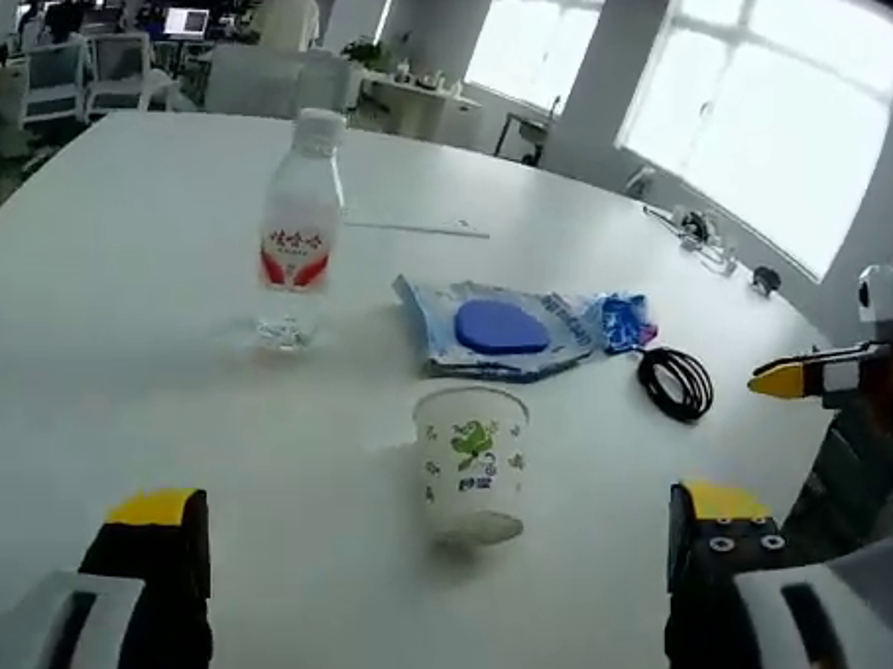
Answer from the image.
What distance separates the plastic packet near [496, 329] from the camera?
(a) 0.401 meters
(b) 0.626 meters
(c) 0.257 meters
(a) 0.401 meters
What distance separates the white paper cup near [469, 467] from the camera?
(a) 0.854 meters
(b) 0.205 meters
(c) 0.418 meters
(b) 0.205 meters
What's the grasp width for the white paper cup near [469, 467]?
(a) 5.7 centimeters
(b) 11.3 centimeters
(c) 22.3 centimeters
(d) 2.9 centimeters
(a) 5.7 centimeters
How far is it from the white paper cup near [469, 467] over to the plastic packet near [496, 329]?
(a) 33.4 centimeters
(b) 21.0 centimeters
(b) 21.0 centimeters
